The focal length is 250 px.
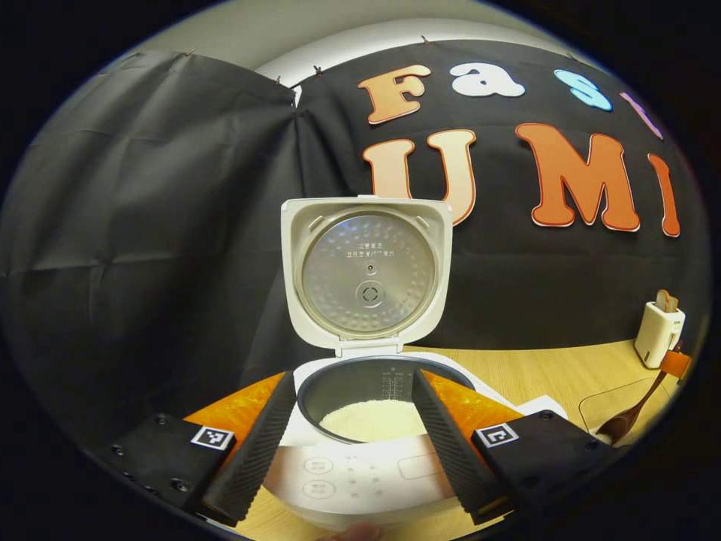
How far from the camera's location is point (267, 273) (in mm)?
765

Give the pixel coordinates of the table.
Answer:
[546,376]

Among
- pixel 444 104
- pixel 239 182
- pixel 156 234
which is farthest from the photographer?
pixel 239 182

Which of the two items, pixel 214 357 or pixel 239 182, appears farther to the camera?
pixel 239 182

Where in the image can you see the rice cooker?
(358, 466)

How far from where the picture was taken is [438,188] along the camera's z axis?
1.975ft

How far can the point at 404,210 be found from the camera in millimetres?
337

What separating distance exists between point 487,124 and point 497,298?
55.7 centimetres

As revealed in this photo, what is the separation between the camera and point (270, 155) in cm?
81.8

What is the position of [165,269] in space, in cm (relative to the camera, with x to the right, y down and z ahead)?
(-50.3, -0.6, 47.3)

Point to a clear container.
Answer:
(614, 401)

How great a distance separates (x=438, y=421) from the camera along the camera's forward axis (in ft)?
0.294

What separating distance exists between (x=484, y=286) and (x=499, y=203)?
253 millimetres

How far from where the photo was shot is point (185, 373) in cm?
48.4

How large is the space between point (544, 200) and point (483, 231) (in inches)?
7.95

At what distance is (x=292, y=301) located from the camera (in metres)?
0.343

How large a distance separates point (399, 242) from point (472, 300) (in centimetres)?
39.3

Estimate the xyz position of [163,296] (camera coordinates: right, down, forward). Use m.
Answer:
(-0.506, 0.074, 0.463)

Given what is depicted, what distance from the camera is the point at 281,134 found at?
87.1cm

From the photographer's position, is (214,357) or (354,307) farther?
(214,357)
